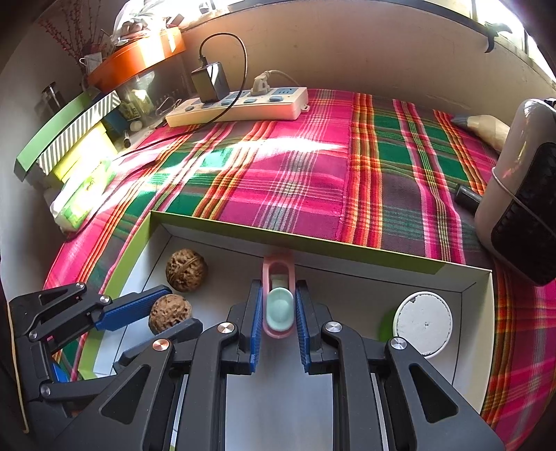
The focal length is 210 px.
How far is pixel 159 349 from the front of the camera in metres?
0.062

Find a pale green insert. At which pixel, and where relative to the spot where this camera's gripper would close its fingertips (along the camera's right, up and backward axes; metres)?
[278, 305], offset (0.000, -0.001, 0.025)

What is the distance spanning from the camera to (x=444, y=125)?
0.218 meters

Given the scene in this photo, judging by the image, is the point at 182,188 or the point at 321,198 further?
the point at 182,188

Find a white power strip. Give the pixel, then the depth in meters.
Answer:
[240,106], 0.262 meters

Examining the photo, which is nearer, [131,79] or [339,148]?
[339,148]

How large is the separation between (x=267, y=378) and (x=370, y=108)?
34.0 cm

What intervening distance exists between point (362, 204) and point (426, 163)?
104 millimetres

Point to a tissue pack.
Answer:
(83,189)

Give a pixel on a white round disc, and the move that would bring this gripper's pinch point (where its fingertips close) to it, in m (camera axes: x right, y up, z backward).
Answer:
(424, 323), offset (0.068, -0.005, 0.054)

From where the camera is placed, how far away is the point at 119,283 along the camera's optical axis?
0.124 metres

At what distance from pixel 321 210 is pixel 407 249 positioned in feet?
0.237

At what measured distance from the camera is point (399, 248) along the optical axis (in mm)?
132

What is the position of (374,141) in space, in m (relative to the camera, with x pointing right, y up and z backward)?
(0.111, 0.104, -0.207)

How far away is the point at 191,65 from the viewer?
1.257 feet

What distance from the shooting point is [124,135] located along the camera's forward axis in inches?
15.04

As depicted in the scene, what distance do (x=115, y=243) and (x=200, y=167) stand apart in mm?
131

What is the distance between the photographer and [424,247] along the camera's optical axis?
0.129 m

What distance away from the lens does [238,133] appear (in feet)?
0.837

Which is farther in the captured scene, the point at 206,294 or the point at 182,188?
the point at 182,188

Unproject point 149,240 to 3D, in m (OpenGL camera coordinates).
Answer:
(-0.101, -0.006, -0.150)
